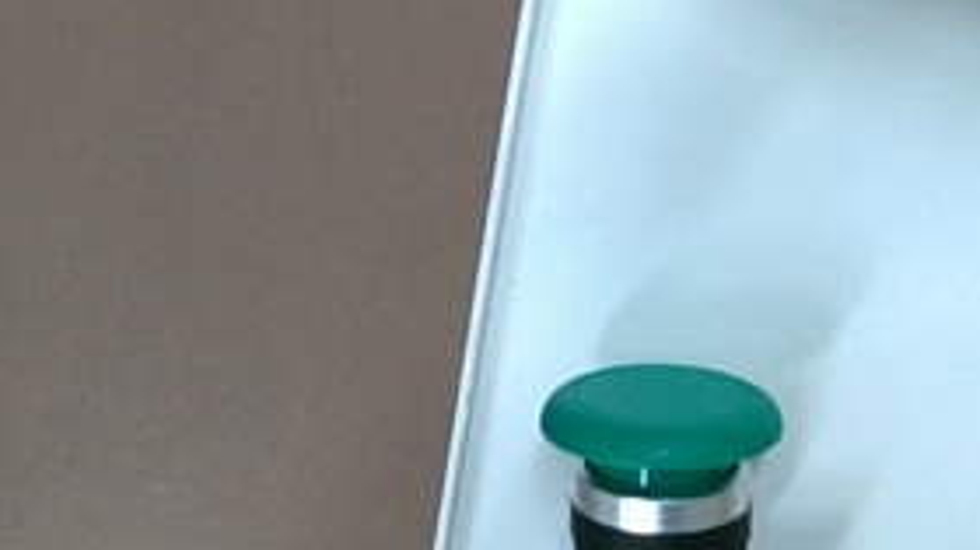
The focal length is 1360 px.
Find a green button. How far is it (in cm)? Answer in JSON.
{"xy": [663, 429], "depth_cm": 21.3}
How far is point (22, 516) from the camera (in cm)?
33.0
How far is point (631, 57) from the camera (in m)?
0.240
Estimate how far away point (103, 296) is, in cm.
32.3
